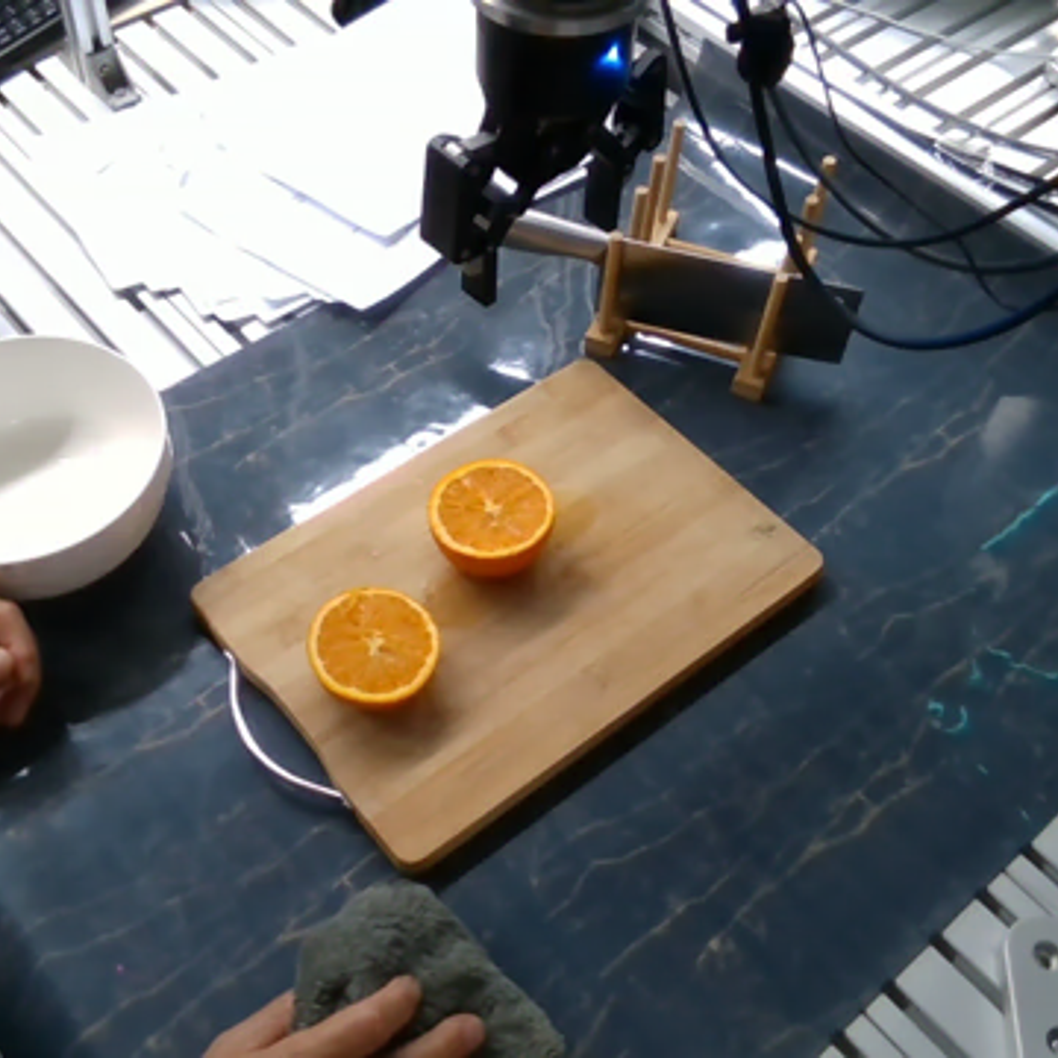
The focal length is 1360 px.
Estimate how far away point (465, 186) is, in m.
0.650
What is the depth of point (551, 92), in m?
0.628
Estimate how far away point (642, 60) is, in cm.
69.5
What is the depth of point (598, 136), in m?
0.685
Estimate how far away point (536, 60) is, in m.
0.616
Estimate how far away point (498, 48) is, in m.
0.625
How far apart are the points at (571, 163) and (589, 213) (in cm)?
7.4
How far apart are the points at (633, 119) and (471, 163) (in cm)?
14.1
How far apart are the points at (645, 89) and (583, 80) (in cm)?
8.6
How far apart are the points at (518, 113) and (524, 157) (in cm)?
2.6
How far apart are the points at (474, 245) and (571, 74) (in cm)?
10.5
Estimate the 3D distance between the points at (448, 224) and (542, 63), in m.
0.098
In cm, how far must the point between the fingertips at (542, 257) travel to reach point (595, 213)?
4.4
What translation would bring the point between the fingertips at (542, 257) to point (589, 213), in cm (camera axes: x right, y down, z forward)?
2.7, -2.9, 1.9
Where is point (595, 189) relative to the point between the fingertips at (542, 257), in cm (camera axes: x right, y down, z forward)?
2.9, -3.8, 0.4
